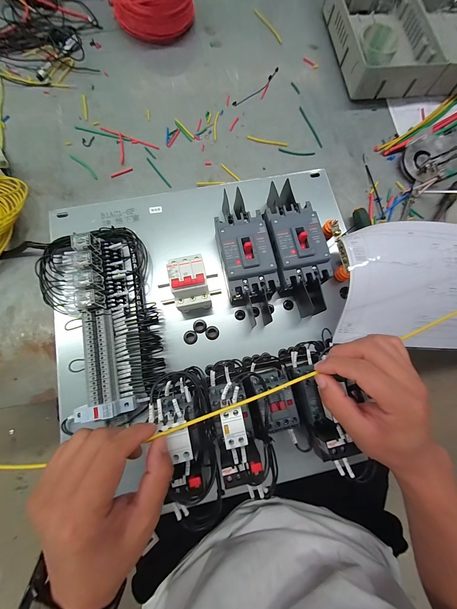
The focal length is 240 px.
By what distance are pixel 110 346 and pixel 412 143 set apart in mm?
684

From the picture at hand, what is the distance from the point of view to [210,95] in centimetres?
52.9

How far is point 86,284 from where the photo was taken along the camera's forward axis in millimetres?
333

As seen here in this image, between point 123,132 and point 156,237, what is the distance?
26.1cm

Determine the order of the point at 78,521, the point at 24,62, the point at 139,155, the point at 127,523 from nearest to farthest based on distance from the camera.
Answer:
the point at 78,521, the point at 127,523, the point at 139,155, the point at 24,62

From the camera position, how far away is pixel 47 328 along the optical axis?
39.3 cm

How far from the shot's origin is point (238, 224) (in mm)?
375

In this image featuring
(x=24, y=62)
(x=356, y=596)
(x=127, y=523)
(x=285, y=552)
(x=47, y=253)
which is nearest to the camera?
(x=127, y=523)

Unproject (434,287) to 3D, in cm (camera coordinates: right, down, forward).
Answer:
(31.9, -2.6, 36.5)

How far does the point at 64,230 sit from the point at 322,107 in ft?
1.969

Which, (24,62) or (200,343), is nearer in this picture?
(200,343)

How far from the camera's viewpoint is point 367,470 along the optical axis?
260 millimetres

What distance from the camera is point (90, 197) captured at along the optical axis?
45.2cm

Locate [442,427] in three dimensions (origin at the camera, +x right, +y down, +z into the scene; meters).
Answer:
(0.898, 0.517, 0.994)

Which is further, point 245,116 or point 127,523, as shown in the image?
point 245,116

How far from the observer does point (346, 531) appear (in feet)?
1.172

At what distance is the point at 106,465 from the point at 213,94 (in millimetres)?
693

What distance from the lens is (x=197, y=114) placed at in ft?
1.695

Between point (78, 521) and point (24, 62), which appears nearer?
point (78, 521)

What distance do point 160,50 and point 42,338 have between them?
70.2 centimetres

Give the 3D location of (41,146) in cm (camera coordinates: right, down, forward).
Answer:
(-38.2, -32.2, 48.3)

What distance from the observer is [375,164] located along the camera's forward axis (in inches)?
19.28

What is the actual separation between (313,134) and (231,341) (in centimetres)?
47.1
